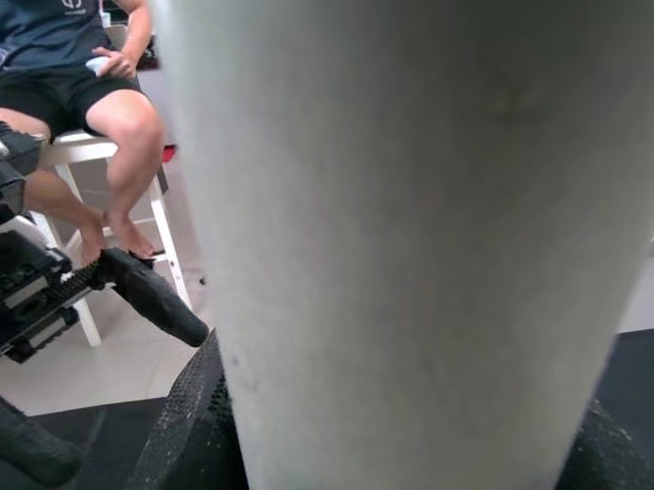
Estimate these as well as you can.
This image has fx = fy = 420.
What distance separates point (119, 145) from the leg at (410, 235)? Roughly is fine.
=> around 120 centimeters
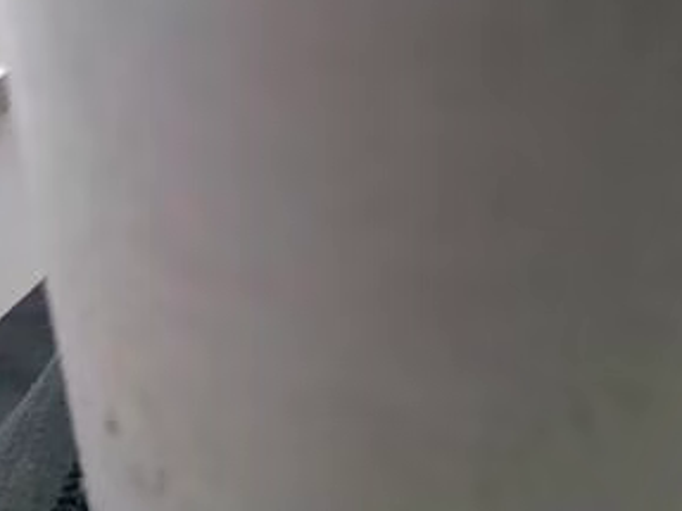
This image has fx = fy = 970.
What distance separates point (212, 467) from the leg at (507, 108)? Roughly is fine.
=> around 3 centimeters
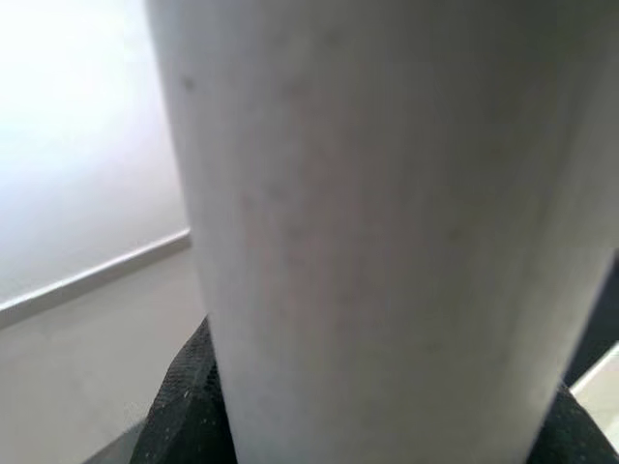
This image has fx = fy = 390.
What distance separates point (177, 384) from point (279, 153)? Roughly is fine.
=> around 4 centimeters
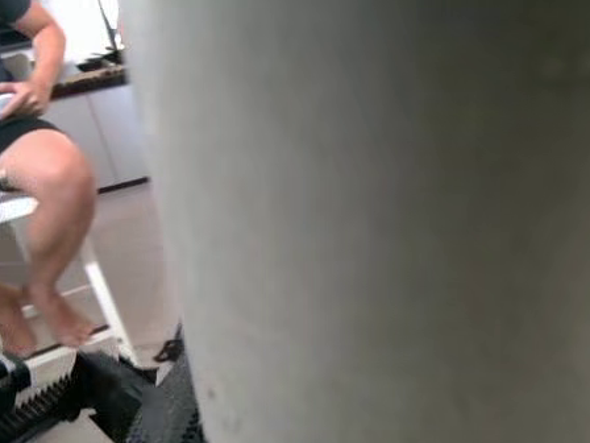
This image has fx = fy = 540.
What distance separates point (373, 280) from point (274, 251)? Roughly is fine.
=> around 1 centimeter
